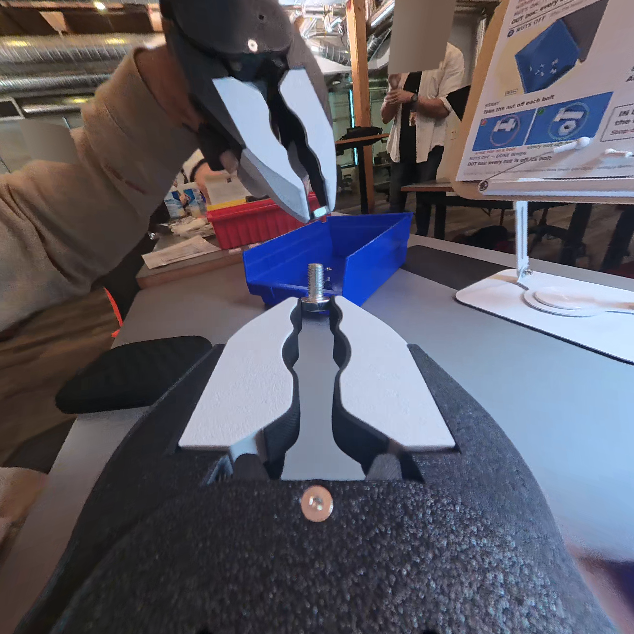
Prompt: Between pixel (622,218) and pixel (416,308), what's closest to the camera? Use a full sentence.
Response: When pixel (622,218) and pixel (416,308) are compared by distance to the camera, the closer is pixel (416,308).

Prompt: Between pixel (115,190) and pixel (445,126), what's closest to the camera? Use a full sentence.
Response: When pixel (115,190) and pixel (445,126) are compared by distance to the camera, the closer is pixel (115,190).

Prompt: Between pixel (377,334) and pixel (331,350), what's closest to the camera? Use a full sentence.
Response: When pixel (377,334) and pixel (331,350) are compared by distance to the camera, the closer is pixel (377,334).

Prompt: how far away is pixel (319,423) from the camera in this shot
Answer in mm. Use a full sentence.
Response: The distance between the lens and pixel (319,423) is 255 mm.

Prompt: How long would a straight line from pixel (445,126) to pixel (622,218) be (mm)? Tell me briefly.
Response: Straight-line distance, pixel (445,126) to pixel (622,218): 1318 mm.

Prompt: Pixel (115,190) to pixel (331,350), how far (mm)? Use a full sentence.
Response: In the real scene, pixel (115,190) and pixel (331,350) are separated by 291 mm, point to point.

Prompt: Could you work out the distance between pixel (416,308) and pixel (377,334) (mm)? Use a full sentence.
Response: A straight line from pixel (416,308) to pixel (377,334) would be 339 mm long.

